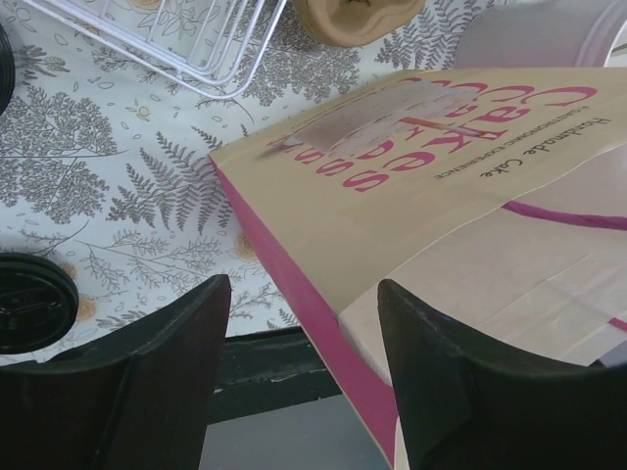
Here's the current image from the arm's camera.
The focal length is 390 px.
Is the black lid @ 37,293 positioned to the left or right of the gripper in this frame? left
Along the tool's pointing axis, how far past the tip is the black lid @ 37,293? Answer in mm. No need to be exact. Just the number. 81
